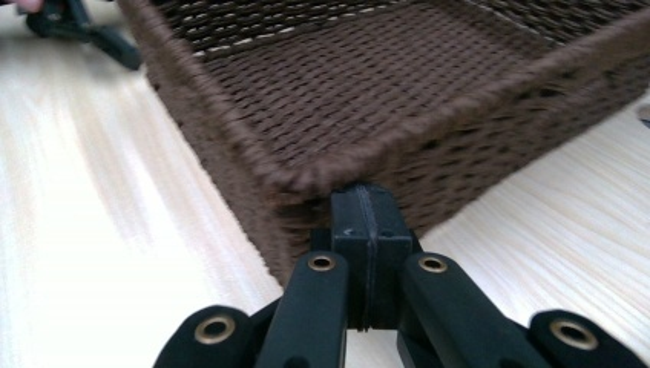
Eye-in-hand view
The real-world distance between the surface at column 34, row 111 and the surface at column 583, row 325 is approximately 0.383 m.
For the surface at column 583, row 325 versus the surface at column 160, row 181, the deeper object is the surface at column 160, row 181.
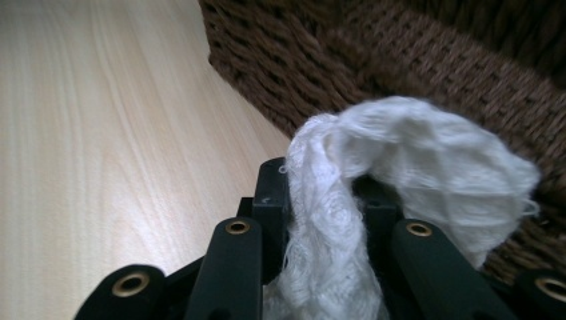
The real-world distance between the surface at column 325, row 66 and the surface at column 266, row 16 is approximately 0.035 m.
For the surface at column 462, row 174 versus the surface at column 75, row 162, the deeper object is the surface at column 75, row 162.
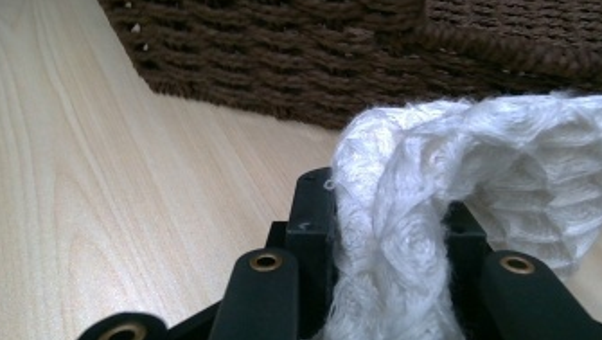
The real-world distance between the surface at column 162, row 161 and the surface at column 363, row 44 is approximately 0.113 m.
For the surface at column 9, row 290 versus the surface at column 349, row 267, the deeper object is the surface at column 9, row 290.
